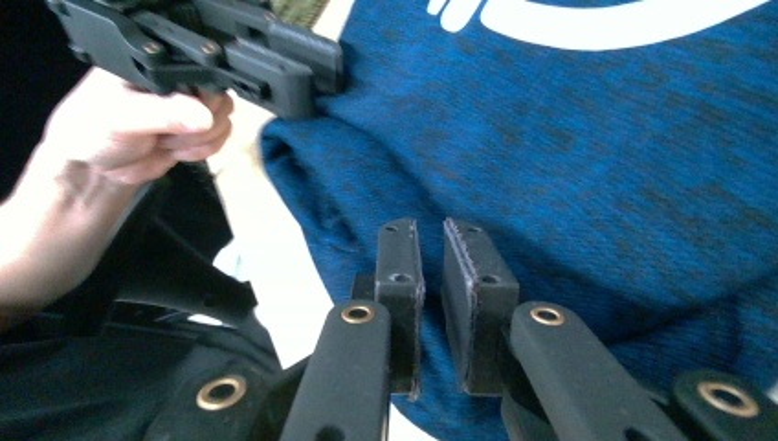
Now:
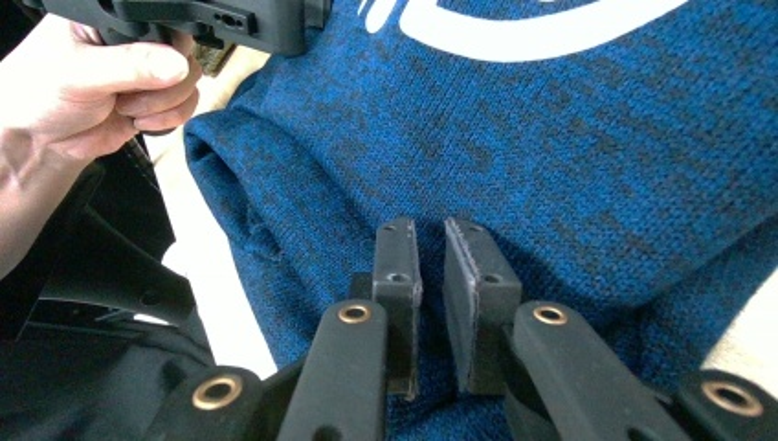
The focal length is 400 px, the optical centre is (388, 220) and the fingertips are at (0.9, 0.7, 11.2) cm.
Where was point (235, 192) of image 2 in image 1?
[310, 189]
